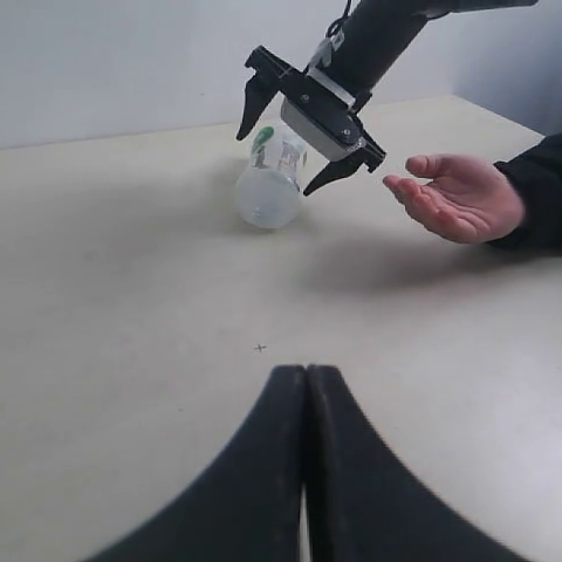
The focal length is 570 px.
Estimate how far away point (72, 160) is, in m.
0.630
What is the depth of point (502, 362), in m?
0.449
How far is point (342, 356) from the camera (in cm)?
43.1
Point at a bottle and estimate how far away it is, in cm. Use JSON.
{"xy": [269, 194], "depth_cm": 53.9}
